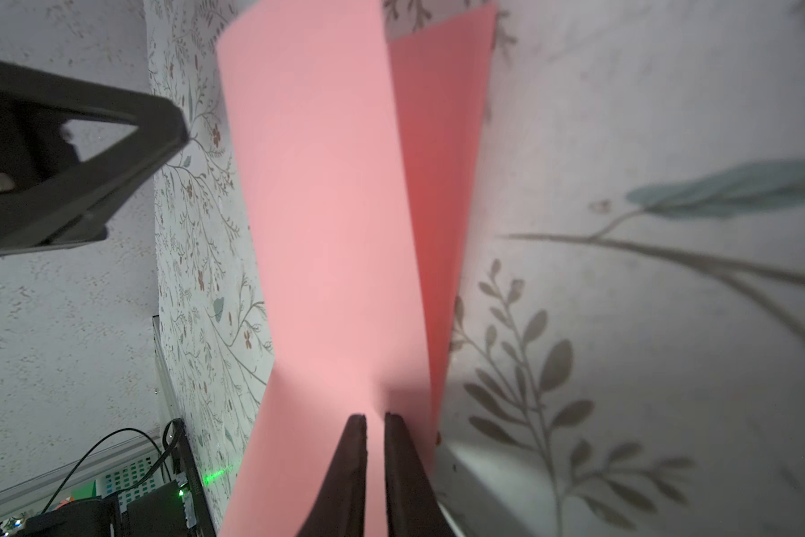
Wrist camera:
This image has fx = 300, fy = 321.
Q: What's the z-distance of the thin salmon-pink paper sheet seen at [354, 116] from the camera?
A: 85 millimeters
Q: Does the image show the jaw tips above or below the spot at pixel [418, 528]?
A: above
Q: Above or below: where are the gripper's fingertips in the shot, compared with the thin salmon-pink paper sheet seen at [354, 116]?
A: below
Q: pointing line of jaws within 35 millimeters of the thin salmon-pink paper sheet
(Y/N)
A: N
